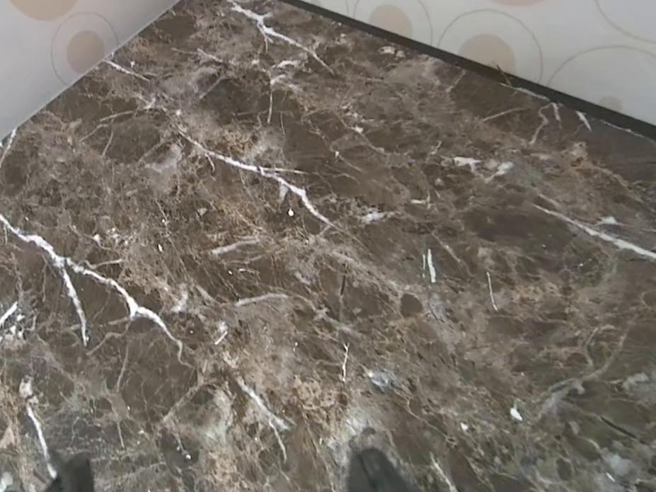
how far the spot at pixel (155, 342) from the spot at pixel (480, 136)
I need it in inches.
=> 12.6 in
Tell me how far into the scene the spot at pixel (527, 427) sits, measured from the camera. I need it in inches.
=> 12.9 in
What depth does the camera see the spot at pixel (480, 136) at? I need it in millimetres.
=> 445 mm
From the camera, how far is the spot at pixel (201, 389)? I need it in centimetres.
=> 34.5 cm
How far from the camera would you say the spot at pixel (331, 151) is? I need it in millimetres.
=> 450 mm
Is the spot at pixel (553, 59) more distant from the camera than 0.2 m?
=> yep
